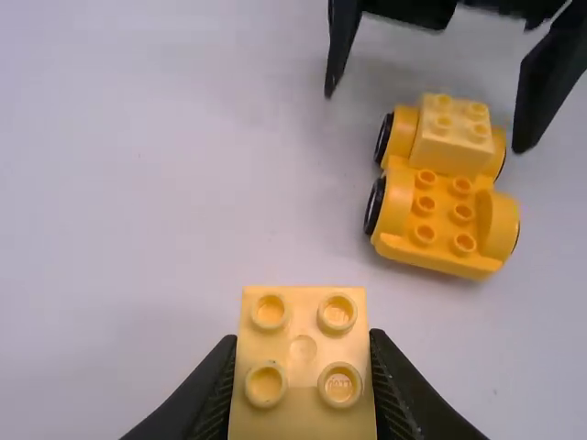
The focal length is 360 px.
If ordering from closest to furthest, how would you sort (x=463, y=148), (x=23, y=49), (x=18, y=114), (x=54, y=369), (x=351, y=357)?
1. (x=351, y=357)
2. (x=54, y=369)
3. (x=463, y=148)
4. (x=18, y=114)
5. (x=23, y=49)

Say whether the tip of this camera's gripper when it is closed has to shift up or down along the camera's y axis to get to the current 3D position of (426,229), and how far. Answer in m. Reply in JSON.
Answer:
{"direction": "up", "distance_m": 0.032}

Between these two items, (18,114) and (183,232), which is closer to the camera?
(183,232)

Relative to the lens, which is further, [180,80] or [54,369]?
[180,80]

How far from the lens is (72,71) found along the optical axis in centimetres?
22.4

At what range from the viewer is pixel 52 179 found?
174 millimetres

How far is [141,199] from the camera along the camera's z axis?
172mm

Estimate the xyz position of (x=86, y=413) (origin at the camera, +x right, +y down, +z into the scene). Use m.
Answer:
(-0.072, 0.064, 0.120)

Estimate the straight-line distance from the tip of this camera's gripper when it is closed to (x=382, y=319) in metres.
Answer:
0.06

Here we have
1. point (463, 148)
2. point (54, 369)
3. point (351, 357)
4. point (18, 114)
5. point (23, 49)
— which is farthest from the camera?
point (23, 49)

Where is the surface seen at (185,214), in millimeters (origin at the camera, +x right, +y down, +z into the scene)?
(-55, -4, 169)

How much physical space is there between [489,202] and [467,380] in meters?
0.07

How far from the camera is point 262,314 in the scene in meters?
0.09

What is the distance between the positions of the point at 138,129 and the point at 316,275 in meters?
0.13

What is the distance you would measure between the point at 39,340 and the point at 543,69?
0.25 metres

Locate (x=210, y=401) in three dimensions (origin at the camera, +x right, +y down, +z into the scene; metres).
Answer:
(-0.016, 0.032, 0.063)

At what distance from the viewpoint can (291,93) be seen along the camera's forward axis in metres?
0.23

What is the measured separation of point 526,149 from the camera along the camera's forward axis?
16.8cm

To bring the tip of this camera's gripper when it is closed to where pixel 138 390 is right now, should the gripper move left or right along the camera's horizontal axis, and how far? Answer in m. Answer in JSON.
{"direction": "left", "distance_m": 0.058}

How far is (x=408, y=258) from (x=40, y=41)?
274 mm

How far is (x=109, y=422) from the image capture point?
11.9cm

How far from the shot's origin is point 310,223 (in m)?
0.17

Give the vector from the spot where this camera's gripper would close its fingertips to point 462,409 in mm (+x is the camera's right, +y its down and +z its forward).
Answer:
(59, 34, 36)

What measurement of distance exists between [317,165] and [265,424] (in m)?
0.14

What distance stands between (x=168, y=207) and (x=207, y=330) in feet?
0.21

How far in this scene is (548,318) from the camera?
0.15 metres

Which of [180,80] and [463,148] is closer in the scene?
[463,148]
